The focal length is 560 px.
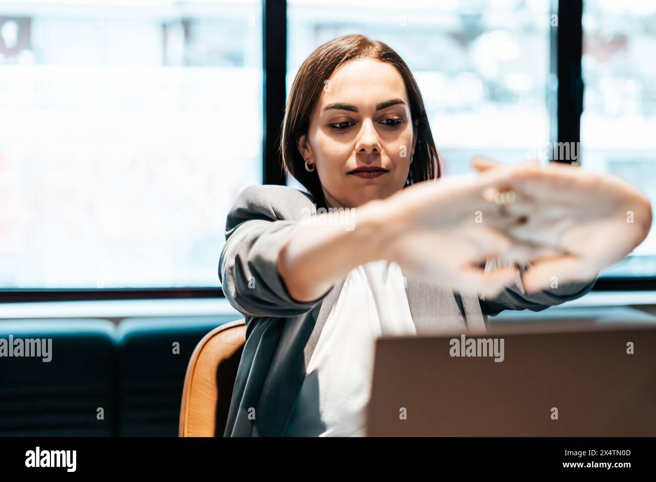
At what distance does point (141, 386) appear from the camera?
188cm

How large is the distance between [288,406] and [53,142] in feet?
5.37

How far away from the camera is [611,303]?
7.04 feet

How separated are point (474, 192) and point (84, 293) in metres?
1.99

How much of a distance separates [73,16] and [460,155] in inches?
59.5

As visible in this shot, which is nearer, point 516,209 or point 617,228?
point 516,209

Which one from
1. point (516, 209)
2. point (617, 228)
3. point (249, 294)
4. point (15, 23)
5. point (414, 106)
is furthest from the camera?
point (15, 23)

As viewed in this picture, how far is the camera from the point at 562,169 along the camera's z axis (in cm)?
39

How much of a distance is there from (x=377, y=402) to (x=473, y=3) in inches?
81.6

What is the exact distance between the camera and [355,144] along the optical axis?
85cm

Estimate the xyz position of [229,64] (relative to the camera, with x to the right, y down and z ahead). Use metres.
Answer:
(-0.37, -0.66, 2.11)

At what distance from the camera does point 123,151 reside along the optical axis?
2043 millimetres

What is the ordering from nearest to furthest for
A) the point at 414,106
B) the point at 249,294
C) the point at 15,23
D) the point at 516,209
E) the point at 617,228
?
the point at 516,209
the point at 617,228
the point at 249,294
the point at 414,106
the point at 15,23

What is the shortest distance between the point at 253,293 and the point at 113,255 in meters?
1.60

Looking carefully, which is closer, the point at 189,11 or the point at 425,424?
the point at 425,424

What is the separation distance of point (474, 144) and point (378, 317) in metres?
1.50

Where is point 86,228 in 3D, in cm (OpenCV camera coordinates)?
(-88, -5, 206)

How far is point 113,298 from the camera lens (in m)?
2.11

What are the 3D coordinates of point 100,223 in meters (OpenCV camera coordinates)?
(-0.83, -0.07, 2.06)

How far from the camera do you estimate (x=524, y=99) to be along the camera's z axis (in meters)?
2.23

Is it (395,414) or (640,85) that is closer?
(395,414)

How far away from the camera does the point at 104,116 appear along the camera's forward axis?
2029 mm

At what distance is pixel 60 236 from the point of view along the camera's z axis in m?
2.06
